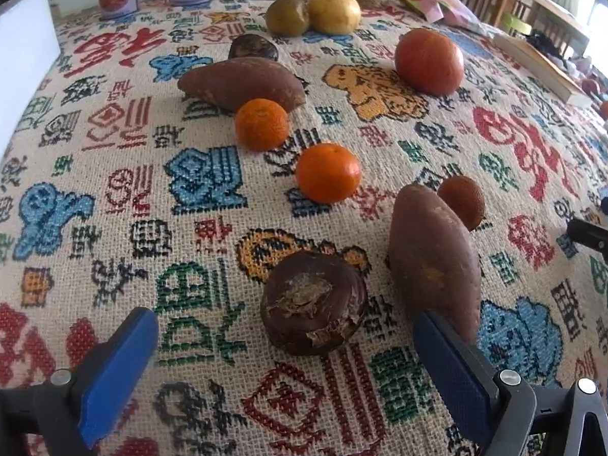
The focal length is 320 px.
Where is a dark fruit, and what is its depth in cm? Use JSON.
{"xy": [313, 302], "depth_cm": 10.6}
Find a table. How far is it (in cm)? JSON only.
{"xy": [34, 149], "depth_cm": 17.5}
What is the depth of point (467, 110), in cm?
24.2
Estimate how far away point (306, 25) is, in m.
0.283
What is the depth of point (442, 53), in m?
0.213
